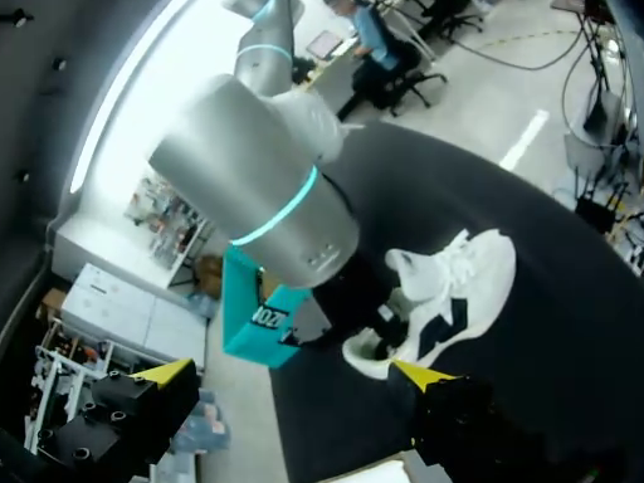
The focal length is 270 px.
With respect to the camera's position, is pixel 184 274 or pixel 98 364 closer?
pixel 98 364

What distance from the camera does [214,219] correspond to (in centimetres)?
18.6

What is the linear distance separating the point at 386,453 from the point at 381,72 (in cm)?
243.4

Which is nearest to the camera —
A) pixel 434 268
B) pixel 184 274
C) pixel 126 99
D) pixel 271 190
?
pixel 271 190

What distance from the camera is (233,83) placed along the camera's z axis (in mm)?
158

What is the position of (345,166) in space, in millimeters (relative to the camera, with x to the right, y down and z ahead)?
(80, -249, 862)

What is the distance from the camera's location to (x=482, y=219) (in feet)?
1.327

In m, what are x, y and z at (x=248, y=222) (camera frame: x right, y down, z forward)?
(-0.052, -0.014, 0.184)

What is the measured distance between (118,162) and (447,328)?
374.9 cm

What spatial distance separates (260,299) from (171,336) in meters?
2.593

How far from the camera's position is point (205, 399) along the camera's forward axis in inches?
81.54

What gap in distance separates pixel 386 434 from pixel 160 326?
123.13 inches

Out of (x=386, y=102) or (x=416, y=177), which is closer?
(x=416, y=177)

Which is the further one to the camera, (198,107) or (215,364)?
(215,364)

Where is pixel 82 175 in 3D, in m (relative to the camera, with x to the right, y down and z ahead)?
(-2.821, -0.890, 2.147)

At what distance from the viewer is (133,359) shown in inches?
85.90

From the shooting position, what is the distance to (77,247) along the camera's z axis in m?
2.295

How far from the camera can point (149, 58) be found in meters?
2.048

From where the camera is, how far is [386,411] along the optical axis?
0.355m

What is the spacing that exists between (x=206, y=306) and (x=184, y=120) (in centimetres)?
344.5

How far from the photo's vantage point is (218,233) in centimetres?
348.6

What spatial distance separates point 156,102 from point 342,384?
336.0 cm

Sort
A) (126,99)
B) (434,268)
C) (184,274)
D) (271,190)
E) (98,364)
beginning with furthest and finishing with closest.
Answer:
(184,274) > (126,99) > (98,364) > (434,268) > (271,190)
